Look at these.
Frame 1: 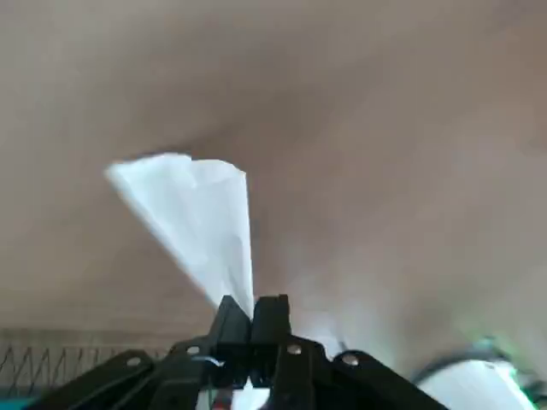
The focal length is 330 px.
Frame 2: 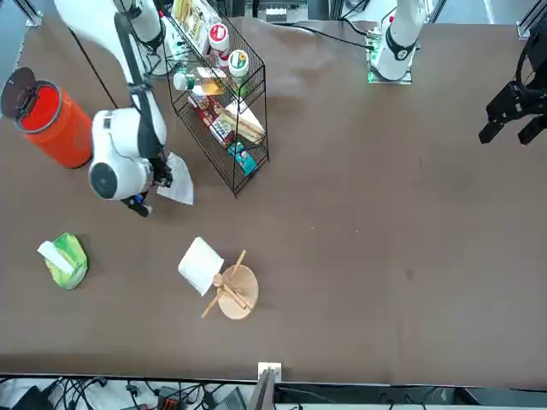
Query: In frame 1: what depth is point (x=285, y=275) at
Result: 31.4cm
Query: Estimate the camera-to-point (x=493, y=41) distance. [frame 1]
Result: 23.7cm
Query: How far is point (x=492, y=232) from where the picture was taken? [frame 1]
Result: 34.8cm
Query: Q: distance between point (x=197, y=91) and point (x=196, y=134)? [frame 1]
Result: 2.9cm
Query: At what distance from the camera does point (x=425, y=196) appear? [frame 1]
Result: 30.0cm
